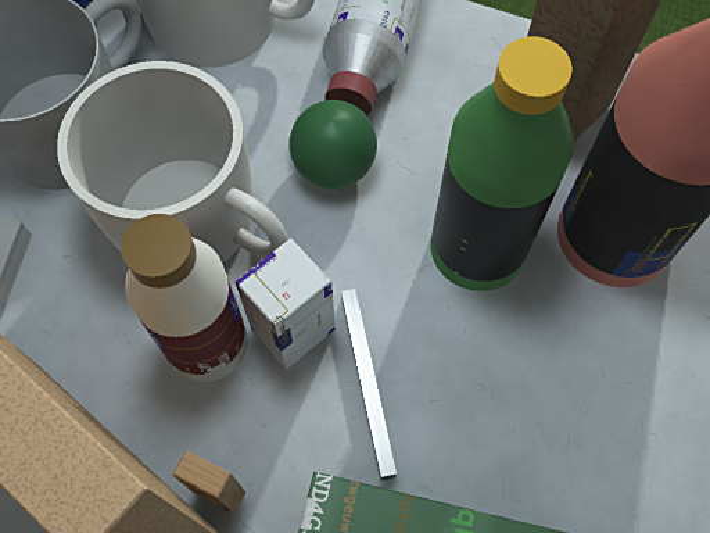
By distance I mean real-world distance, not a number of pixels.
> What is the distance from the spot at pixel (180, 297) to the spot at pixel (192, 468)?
3 inches
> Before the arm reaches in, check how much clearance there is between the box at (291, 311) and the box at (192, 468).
3 inches
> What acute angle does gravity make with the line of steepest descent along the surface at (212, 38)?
4°
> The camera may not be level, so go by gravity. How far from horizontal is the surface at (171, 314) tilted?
68°
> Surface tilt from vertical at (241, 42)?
5°
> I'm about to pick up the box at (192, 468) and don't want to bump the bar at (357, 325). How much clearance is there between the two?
3 inches
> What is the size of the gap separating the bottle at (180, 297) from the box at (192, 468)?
2 inches
